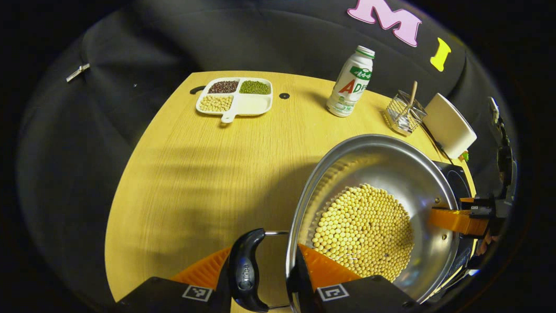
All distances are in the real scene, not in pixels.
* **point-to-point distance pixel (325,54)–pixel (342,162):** 0.513 metres
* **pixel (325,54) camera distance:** 0.471 metres
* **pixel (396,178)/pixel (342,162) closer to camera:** pixel (342,162)
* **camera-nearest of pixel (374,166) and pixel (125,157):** pixel (374,166)
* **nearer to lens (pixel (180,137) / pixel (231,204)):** pixel (231,204)
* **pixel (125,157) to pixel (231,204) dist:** 0.594 metres
